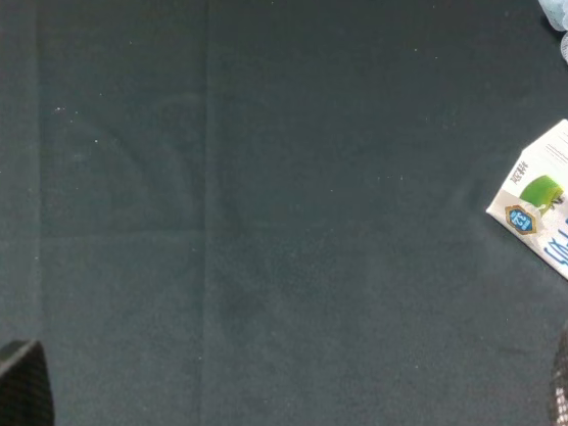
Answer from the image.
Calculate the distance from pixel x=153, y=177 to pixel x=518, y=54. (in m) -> Just about 0.289 m.
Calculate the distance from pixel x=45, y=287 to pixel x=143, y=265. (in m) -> Just about 0.058 m.
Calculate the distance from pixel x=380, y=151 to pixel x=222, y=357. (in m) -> Just about 0.178 m.
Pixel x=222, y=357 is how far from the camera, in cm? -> The depth is 34.7 cm.
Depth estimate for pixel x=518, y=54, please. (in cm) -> 48.0 cm from the camera.
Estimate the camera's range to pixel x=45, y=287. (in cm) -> Close to 36.5 cm.
